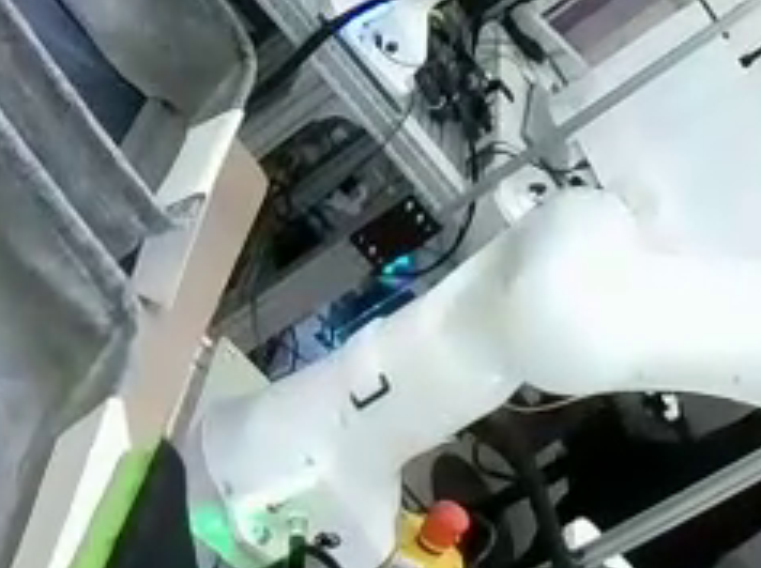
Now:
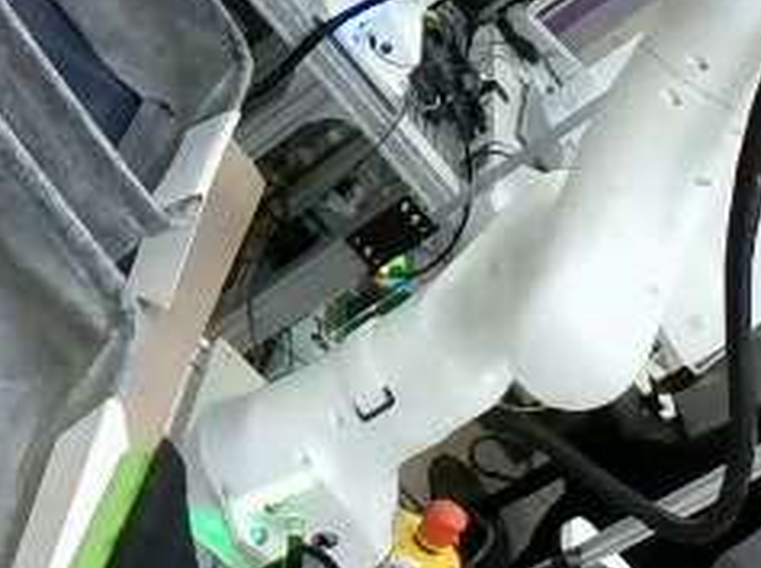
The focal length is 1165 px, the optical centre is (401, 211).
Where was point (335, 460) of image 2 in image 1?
[338, 459]
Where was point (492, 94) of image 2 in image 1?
[498, 93]
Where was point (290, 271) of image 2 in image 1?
[294, 269]
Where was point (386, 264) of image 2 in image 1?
[390, 263]
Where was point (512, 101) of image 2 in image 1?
[517, 100]
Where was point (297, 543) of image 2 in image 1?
[298, 543]
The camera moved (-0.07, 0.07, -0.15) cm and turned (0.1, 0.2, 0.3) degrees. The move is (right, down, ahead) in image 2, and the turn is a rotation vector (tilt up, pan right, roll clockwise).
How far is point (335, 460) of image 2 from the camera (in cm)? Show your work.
Same point in image 1: (338, 459)
Lens distortion: small
With the camera's turn undone = (338, 459) rotated by (-0.1, -0.2, -0.3) degrees = (335, 462)
Shift in y = 462 - 460 = 2 px, too small to triangulate
Depth by eye: about 80.5 cm
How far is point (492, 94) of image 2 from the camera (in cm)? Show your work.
Same point in image 1: (498, 93)
Lens distortion: small
With the camera's turn undone = (498, 93) rotated by (-0.1, -0.2, -0.3) degrees = (493, 95)
Shift in x = 493 - 492 = 1 px, too small to triangulate
Depth by eye: about 141.5 cm
